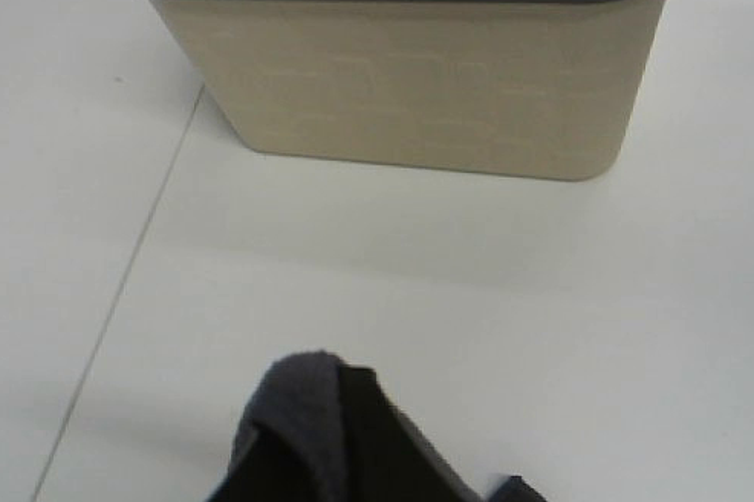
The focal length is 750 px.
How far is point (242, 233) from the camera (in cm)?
61.7
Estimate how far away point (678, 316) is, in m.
0.499
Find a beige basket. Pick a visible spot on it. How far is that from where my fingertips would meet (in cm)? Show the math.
Where the fingertips would meet: pixel (323, 423), depth ~ 12.1 cm
Beige basket: pixel (451, 29), depth ~ 44.8 cm
Ahead = object depth - fingertip depth = 44.8 - 12.1 = 32.7 cm
Right of the fingertips ~ 7.6 cm
Down from the fingertips ~ -14.7 cm
Straight-line distance = sqrt(ahead**2 + right**2 + down**2) = sqrt(32.7**2 + 7.6**2 + (-14.7)**2) = 36.6 cm
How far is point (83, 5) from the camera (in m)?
0.831
